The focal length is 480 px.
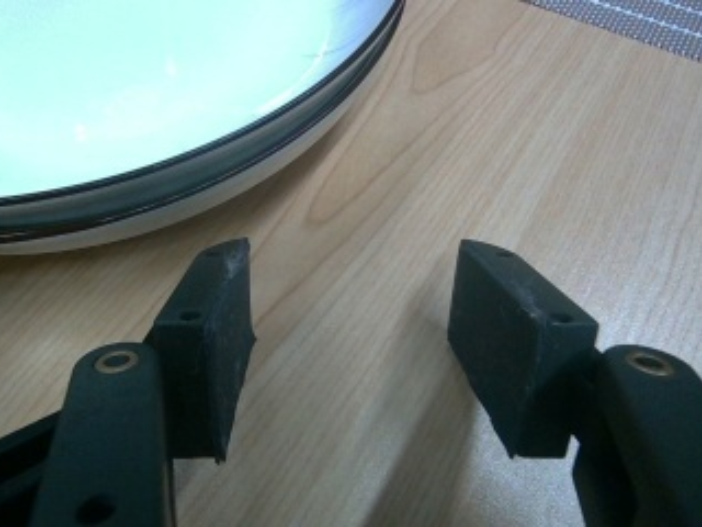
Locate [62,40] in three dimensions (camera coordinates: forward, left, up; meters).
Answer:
(0.141, 0.090, 0.070)

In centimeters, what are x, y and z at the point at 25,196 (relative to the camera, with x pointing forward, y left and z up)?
(7.6, 5.5, 1.1)

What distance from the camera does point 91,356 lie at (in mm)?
65

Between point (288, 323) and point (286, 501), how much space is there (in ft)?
0.122

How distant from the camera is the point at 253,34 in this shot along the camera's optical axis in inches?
5.66

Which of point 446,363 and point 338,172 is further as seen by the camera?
point 338,172

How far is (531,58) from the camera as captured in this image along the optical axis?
161 mm

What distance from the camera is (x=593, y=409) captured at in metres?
0.071

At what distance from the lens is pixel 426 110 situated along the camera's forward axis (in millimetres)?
147

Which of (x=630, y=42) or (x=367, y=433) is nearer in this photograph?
(x=367, y=433)

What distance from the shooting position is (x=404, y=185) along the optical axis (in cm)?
13.2

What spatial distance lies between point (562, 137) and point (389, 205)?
5.7 cm

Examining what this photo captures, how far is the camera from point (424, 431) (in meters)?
0.100

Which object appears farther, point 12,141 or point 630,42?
point 630,42

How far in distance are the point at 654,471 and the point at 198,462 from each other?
0.077 meters

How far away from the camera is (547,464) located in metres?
0.098
